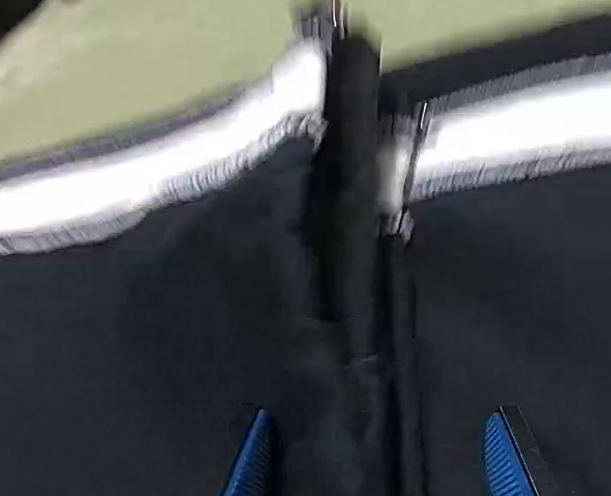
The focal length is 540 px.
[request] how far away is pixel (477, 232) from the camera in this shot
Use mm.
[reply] It's roughly 153 millimeters from the lens.
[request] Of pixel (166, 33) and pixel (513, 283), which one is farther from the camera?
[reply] pixel (166, 33)
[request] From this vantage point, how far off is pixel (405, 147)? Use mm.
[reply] The depth is 186 millimeters.
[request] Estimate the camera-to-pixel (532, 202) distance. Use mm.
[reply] Roughly 150 millimeters from the viewpoint.
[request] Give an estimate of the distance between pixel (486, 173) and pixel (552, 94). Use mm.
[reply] Around 42 millimeters.
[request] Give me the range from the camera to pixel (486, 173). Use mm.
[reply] 164 millimeters from the camera.
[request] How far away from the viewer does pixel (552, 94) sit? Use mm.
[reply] Looks like 169 millimeters.
